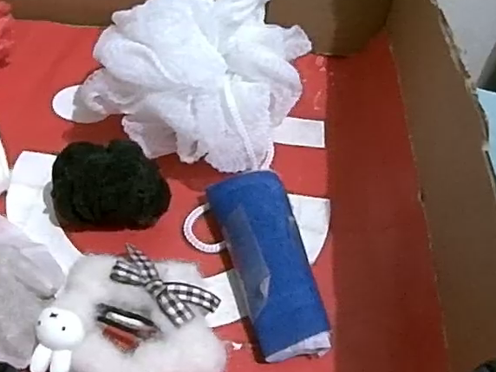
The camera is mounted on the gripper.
Prompt: Which side of the image would the black pompom at 110,186 move toward on its way to the rolled blue towel at 270,272, the left or the right?
Response: right

Prompt: Quick check: is the rolled blue towel at 270,272 more than 1cm wide?
Response: Yes

Prompt: Judging by the photo, is the small rabbit charm at 51,337 more to the left or more to the right than the white bath pouf at 201,73?
Response: left

Prompt: with the white bath pouf at 201,73 as reference, is the small rabbit charm at 51,337 up or down in the image
Response: down

Prompt: With respect to the black pompom at 110,186, does the small rabbit charm at 51,337 appear down or up in the frame?
Response: down

